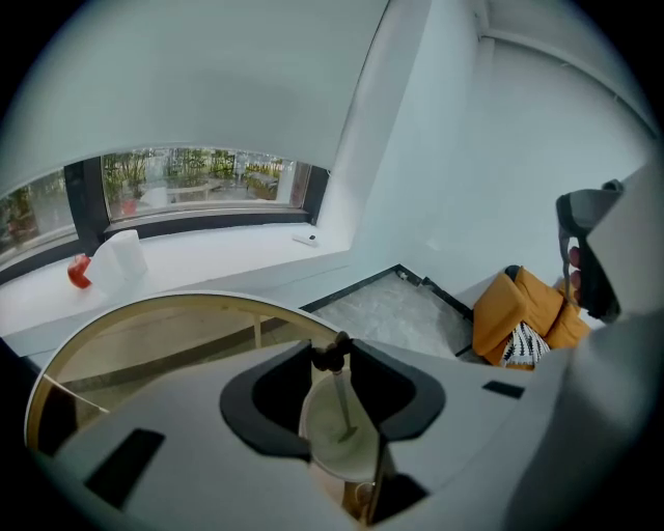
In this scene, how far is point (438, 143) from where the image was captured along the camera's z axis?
676 mm

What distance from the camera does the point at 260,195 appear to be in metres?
0.743

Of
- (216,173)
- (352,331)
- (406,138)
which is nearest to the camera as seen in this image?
(406,138)

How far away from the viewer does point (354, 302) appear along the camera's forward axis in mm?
990

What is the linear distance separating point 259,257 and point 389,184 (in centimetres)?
58.0

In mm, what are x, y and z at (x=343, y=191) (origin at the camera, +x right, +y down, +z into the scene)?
(50, -318, 635)

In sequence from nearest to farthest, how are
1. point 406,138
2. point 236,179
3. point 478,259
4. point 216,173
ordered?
point 406,138, point 216,173, point 236,179, point 478,259

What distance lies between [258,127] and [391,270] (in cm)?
141.4

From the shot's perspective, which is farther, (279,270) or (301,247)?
(301,247)

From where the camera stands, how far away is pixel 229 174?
22.77 inches

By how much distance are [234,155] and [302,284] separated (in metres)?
0.643

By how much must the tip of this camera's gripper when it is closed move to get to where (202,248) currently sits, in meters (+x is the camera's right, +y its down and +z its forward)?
(-0.407, -0.105, 0.291)

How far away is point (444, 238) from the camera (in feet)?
3.968

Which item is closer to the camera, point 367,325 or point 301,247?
point 301,247

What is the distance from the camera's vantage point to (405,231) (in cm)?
104.5

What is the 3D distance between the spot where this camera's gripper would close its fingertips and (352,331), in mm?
761

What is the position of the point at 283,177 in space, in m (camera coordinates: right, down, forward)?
(-0.265, -0.478, 0.772)

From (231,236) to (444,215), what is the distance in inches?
60.06

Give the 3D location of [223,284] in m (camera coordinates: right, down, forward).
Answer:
(-0.278, 0.050, 0.353)

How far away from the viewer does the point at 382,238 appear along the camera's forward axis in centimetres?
84.4

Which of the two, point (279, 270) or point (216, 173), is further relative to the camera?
point (216, 173)

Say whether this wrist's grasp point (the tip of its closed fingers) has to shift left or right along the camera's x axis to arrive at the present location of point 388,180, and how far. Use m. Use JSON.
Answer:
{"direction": "right", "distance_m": 0.223}

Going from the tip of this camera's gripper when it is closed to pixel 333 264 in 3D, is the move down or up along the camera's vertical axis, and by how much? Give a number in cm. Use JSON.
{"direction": "up", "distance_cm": 5.4}

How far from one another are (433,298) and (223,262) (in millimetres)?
1600

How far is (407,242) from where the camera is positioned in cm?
122.1

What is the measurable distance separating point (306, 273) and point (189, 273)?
37.0cm

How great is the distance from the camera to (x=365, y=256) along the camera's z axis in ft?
2.766
